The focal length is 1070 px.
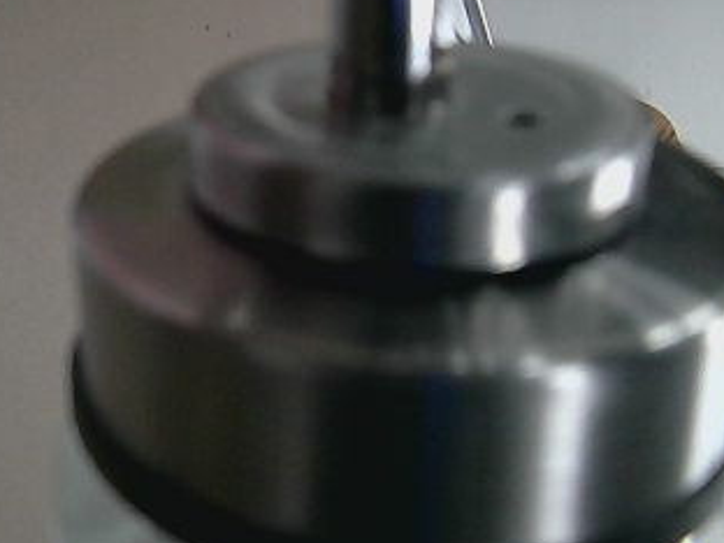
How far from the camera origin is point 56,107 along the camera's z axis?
338mm

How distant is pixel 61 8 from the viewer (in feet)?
1.10

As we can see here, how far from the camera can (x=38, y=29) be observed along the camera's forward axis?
325 millimetres

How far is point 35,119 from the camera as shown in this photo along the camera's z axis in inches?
12.90

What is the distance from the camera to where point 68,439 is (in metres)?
0.34

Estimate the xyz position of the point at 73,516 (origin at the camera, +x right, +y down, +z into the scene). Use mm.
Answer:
(-83, 71, 304)

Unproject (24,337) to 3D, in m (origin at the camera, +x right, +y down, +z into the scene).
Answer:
(-0.106, 0.021, 0.331)

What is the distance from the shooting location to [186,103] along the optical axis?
1.377 feet

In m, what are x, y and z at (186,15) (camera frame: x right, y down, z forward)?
(-0.069, -0.101, 0.415)

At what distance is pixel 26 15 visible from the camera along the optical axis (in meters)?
0.32

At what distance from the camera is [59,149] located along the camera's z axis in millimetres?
340

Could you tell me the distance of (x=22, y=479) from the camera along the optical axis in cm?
33.8
